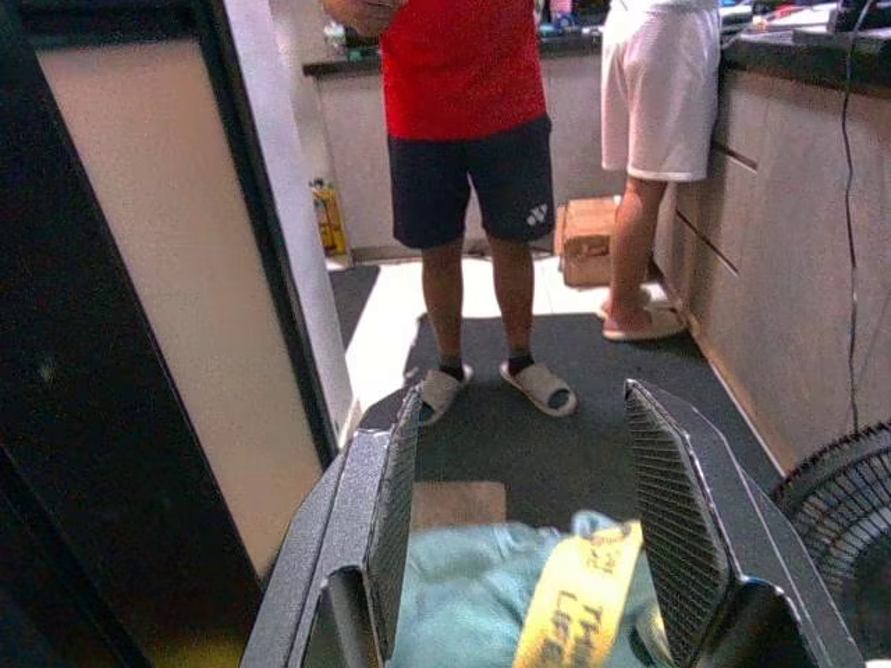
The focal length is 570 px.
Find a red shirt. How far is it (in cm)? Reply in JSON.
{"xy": [462, 70], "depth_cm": 105.1}
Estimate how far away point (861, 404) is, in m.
0.925
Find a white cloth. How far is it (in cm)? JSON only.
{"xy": [660, 42], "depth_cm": 129.9}
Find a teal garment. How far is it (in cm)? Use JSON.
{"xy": [465, 590], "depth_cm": 24.6}
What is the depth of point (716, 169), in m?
1.398
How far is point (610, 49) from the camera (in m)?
1.341
